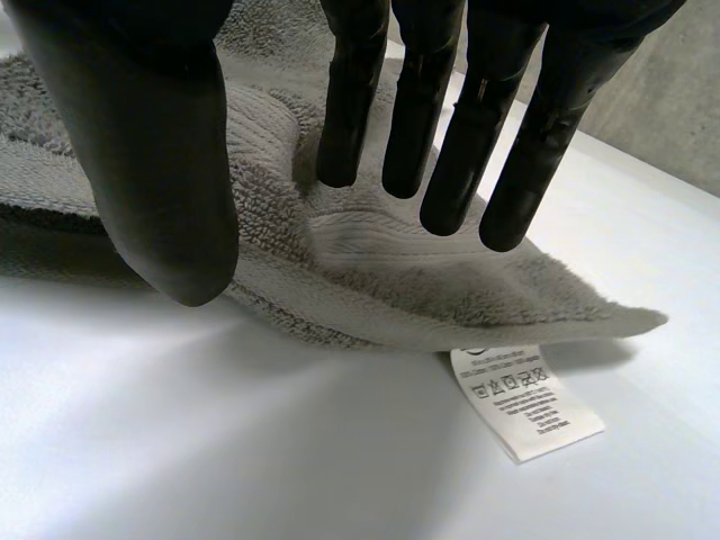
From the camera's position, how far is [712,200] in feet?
1.803

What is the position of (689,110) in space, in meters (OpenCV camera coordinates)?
(0.435, -0.203, 0.574)

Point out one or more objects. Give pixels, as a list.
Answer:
- towel (370, 271)
- white care label (524, 401)

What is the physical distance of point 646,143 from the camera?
614 mm

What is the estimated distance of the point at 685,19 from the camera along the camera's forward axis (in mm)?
555

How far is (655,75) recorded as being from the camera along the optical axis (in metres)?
0.589

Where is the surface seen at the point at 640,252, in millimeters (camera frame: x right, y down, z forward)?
(250, -12, 387)

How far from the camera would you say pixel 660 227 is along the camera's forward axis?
1.425ft

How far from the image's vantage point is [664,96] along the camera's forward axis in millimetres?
588

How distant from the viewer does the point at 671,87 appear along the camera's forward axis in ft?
1.905

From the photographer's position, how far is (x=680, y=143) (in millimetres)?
588
